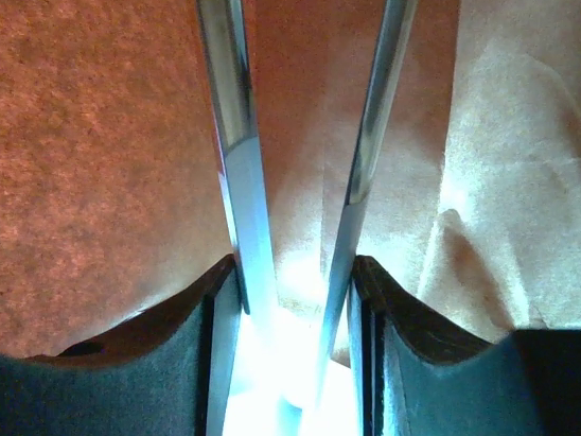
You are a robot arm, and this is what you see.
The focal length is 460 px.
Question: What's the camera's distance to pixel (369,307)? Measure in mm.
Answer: ~107 millimeters

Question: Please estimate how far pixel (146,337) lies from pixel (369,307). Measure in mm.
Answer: ~50 millimeters

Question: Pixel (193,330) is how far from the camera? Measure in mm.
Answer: ~95 millimeters

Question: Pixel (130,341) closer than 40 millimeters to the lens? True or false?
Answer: False

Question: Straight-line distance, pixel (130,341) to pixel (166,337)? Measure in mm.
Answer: ~6 millimeters

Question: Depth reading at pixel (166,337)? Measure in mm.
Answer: ~81 millimeters

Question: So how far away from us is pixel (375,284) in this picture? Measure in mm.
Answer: ~113 millimeters

